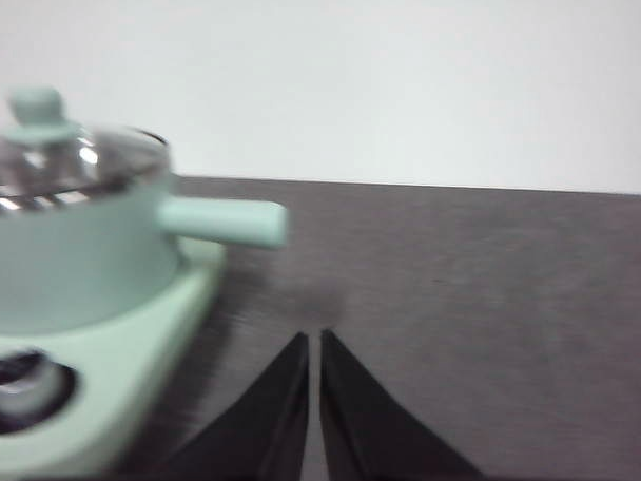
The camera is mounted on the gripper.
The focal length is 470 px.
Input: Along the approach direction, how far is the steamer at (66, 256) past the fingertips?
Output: roughly 15.1 centimetres
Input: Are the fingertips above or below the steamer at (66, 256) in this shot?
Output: below
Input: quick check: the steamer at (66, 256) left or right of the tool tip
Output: left
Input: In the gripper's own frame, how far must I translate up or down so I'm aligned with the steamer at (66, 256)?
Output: down by 4.1 centimetres
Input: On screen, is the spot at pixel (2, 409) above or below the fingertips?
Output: below
